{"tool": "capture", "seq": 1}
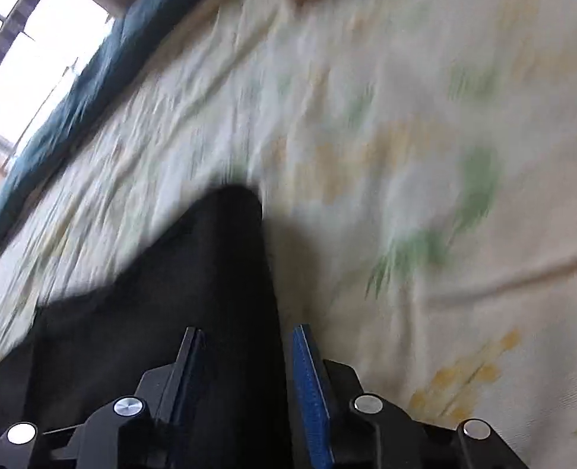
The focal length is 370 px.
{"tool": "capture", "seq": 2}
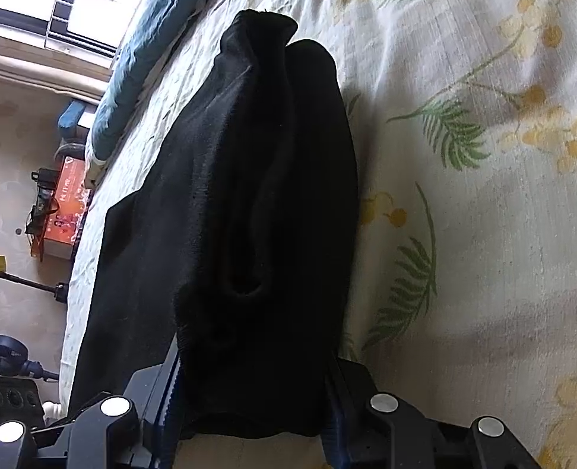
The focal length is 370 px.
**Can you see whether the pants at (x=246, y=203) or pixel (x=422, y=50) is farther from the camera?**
pixel (x=422, y=50)

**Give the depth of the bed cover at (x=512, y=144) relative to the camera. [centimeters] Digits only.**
9.5

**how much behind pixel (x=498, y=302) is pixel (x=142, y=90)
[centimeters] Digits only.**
76.2

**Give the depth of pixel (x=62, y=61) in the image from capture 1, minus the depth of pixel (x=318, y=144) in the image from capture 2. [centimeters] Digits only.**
133.9

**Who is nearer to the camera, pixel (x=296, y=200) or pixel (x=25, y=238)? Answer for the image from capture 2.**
pixel (x=296, y=200)

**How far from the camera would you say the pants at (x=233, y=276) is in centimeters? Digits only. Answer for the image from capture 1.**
17.9

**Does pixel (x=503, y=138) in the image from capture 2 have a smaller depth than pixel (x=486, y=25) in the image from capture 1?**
yes

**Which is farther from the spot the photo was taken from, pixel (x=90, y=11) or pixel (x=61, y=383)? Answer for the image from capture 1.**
pixel (x=90, y=11)

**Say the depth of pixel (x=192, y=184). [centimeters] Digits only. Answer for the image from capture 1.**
29.5

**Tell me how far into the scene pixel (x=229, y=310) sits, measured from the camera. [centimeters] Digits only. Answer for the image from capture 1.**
16.7

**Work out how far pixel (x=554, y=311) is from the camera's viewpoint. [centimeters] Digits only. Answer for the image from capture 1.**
9.4

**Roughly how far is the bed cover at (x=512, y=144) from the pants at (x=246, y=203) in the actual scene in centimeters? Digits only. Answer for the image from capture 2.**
8.4

